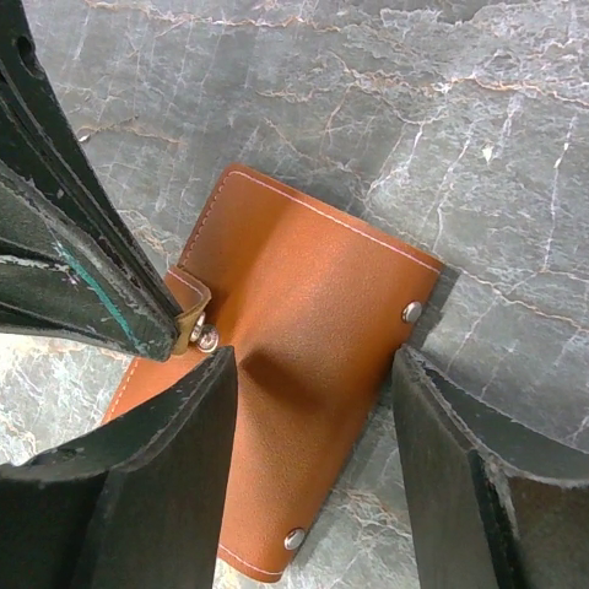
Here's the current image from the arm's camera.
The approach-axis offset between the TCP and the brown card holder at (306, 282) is 0.019 meters.
